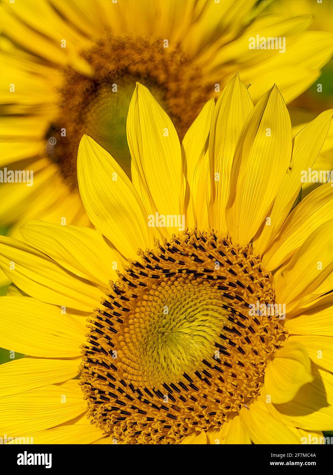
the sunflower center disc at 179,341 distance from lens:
335 mm
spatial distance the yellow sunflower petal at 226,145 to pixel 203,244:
42 mm
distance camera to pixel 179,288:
345 mm
